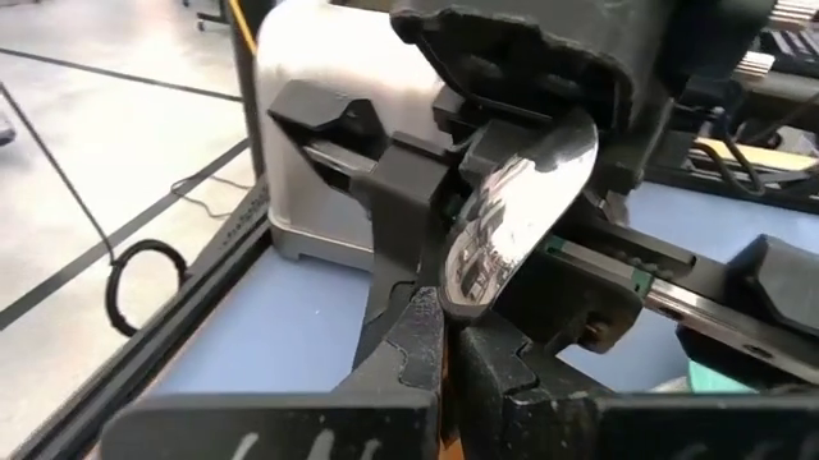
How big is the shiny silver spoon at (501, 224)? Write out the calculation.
Real size ~ 5.3 cm
Opposite edges: (442, 300), (587, 114)
Apparent size = sqrt((587 - 442)**2 + (300 - 114)**2) = 236 px
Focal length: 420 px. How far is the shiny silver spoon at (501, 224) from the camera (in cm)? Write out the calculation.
Depth = focal length * real size / apparent size = 420 * 5.3 / 236 = 9.4 cm
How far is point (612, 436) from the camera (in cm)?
3.7
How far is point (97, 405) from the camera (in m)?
0.217
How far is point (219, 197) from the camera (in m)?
1.831
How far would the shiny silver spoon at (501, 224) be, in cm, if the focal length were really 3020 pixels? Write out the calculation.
Depth = focal length * real size / apparent size = 3020 * 5.3 / 236 = 67.8 cm
